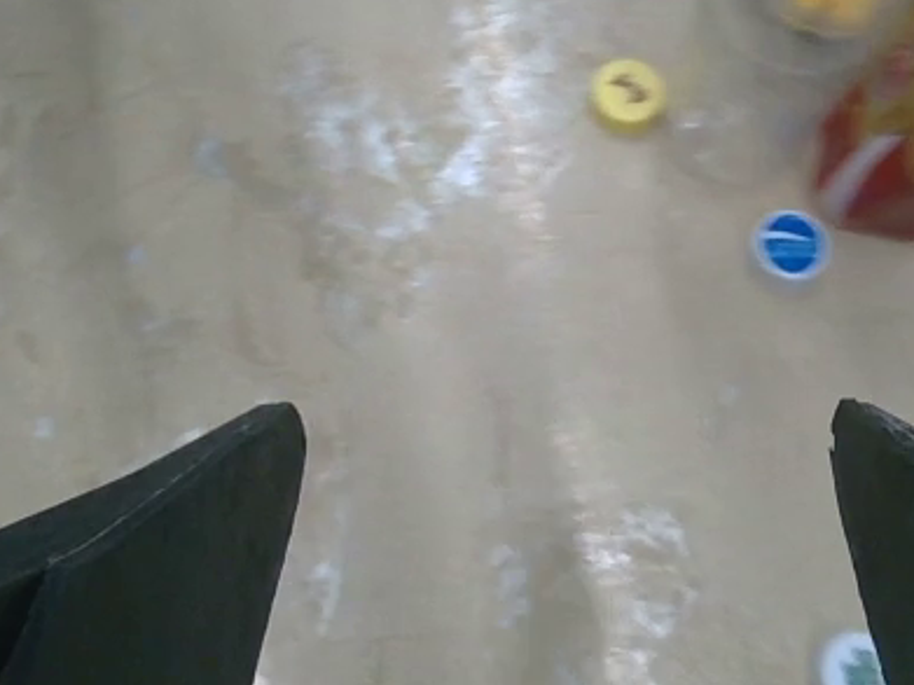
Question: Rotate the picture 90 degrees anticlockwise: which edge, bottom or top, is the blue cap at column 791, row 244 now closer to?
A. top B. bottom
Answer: A.

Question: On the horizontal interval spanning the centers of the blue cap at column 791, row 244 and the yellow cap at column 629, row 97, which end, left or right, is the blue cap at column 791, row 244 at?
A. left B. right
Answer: B.

